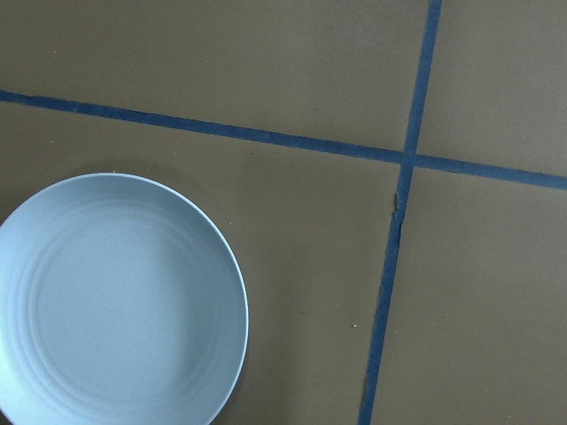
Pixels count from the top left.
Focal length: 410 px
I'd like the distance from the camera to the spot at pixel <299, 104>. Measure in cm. 34.2 centimetres
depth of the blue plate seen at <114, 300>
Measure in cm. 34.3 centimetres
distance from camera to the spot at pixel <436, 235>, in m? 0.330 metres
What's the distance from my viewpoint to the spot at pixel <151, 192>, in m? 0.331 metres
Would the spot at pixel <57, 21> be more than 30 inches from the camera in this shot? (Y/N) N
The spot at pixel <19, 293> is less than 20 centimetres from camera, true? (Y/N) N
